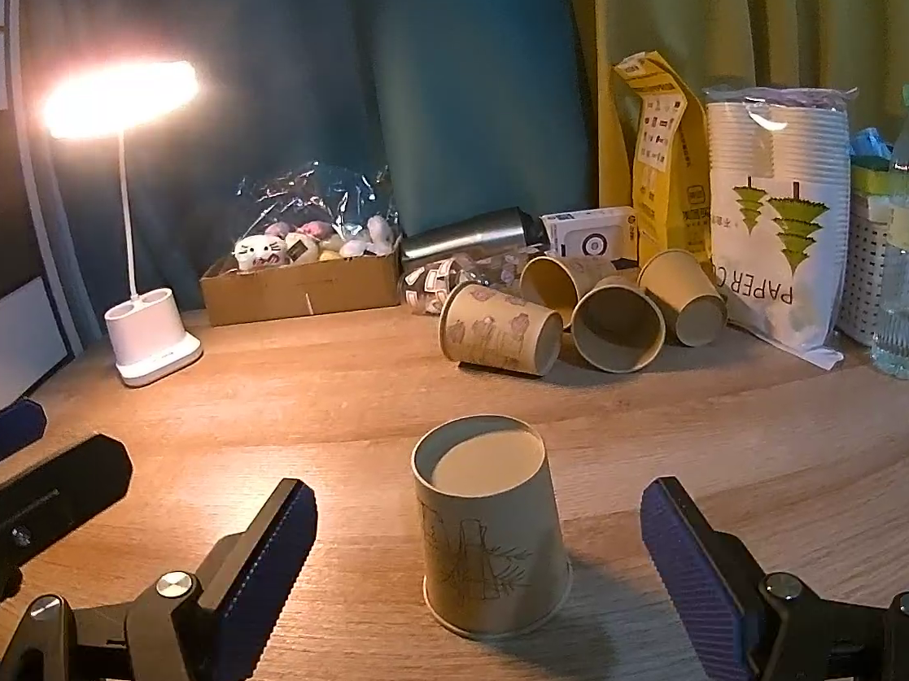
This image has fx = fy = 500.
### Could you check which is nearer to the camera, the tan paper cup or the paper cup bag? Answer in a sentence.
When the tan paper cup and the paper cup bag are compared by distance to the camera, the closer is the tan paper cup.

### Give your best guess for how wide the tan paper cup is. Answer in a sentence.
The span of the tan paper cup from edge to edge is 0.055 m.

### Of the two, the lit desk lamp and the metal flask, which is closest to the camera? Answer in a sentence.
Of the lit desk lamp and the metal flask, the shallower in depth is the lit desk lamp.

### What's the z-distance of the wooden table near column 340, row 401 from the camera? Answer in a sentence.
The distance from the camera to the wooden table is 0.405 m.

